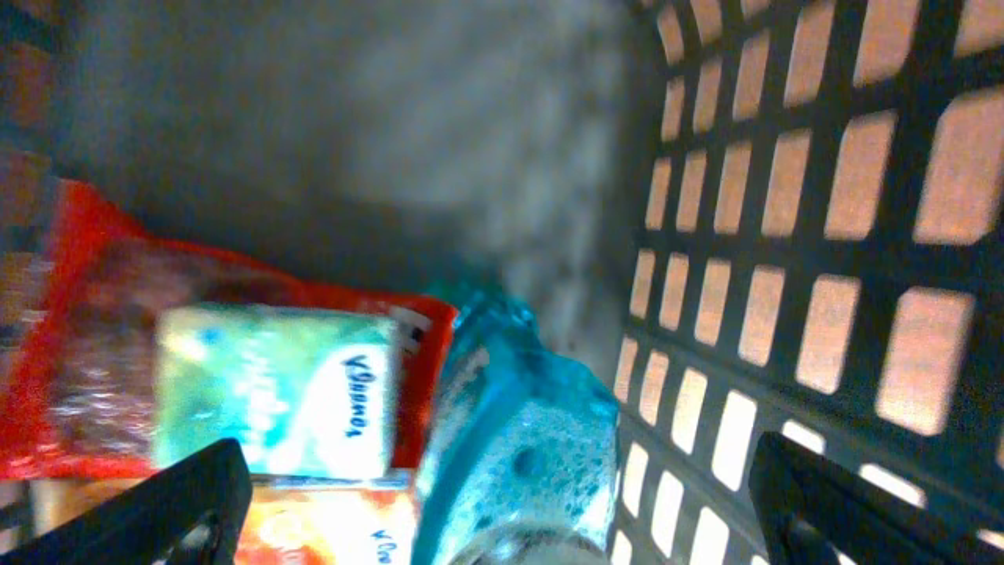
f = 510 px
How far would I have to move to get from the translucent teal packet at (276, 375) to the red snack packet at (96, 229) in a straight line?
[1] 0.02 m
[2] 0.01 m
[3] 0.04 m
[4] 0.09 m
4
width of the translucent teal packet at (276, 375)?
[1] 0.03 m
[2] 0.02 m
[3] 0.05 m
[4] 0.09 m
3
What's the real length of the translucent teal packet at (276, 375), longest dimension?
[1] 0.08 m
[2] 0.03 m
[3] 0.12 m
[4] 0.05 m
1
